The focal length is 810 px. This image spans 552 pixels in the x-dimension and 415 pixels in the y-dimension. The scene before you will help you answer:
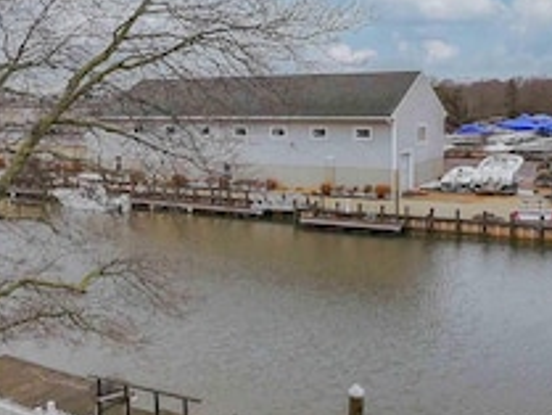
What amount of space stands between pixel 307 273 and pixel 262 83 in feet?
58.7

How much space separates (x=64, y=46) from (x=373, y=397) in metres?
9.97

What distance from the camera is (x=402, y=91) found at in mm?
39015

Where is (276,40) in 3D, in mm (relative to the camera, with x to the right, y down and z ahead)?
(-5, -1676, 8046)

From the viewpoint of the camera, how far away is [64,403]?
1452 centimetres

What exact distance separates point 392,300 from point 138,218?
18.3 m

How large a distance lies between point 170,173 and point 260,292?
49.5ft

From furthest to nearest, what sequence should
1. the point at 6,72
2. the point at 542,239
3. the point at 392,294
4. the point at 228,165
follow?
the point at 542,239, the point at 392,294, the point at 228,165, the point at 6,72

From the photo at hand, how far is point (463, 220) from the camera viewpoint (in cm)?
3118

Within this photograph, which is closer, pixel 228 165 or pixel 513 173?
pixel 228 165

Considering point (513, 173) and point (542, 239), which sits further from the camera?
point (513, 173)

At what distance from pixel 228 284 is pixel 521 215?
42.3 ft

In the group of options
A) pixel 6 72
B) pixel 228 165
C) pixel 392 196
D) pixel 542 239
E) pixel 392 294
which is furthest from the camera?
pixel 392 196

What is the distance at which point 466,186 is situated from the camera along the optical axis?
3893 centimetres

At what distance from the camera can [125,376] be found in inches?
644

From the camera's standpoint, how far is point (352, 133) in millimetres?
39128

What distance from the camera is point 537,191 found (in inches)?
1528

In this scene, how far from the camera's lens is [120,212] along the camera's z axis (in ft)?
121

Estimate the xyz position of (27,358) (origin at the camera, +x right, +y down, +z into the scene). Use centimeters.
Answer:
(-533, 319, 1753)

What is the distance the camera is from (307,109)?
132ft

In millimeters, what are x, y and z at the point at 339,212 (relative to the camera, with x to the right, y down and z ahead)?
(2566, 158, 33493)

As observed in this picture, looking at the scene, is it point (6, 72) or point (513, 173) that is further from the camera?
point (513, 173)

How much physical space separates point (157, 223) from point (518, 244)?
15.6 metres
